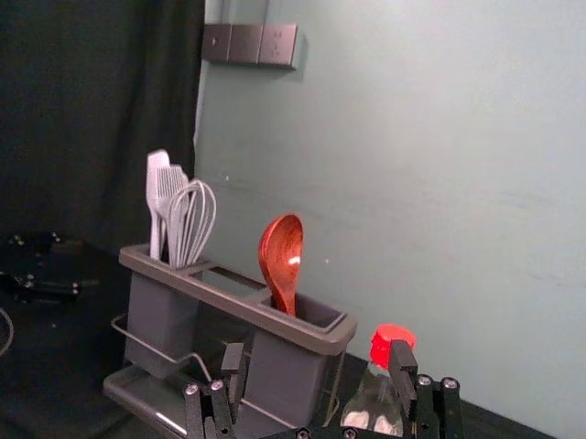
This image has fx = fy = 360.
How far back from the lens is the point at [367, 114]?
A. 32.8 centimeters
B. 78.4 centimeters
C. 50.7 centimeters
B.
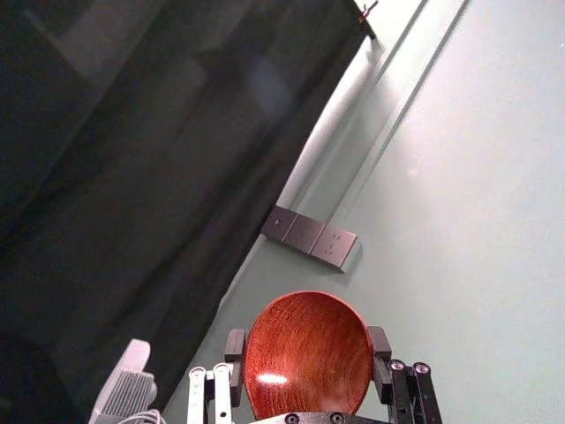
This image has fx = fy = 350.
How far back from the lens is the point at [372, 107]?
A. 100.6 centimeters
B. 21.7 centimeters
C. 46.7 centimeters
A.
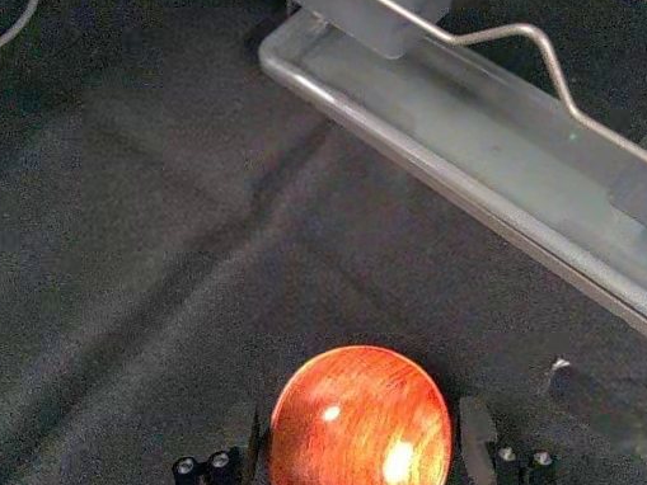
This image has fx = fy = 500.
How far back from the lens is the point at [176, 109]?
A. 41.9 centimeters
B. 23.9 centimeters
B.
